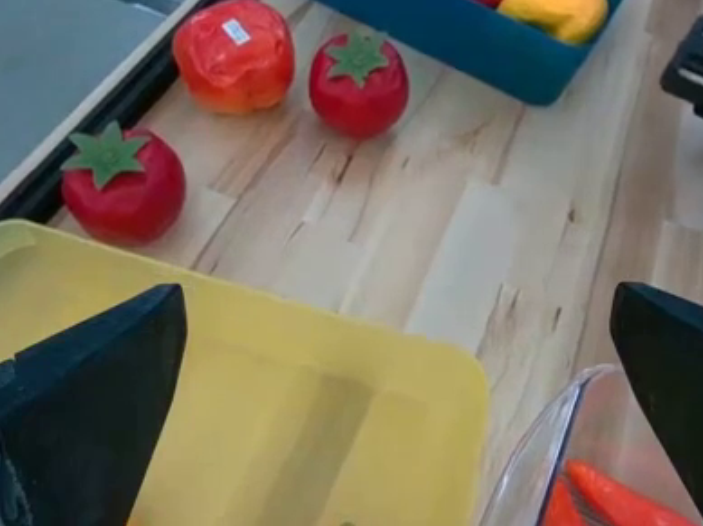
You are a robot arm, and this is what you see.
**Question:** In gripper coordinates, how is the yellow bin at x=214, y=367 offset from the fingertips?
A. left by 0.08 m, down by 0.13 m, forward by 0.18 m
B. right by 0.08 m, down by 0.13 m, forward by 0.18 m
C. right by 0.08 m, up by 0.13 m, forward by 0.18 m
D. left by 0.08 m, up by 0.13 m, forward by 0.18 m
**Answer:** A

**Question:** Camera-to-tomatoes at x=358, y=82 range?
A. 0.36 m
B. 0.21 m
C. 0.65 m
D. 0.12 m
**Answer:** A

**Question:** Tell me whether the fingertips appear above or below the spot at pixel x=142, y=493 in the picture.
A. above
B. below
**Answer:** A

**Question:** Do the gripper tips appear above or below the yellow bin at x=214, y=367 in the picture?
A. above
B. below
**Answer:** A

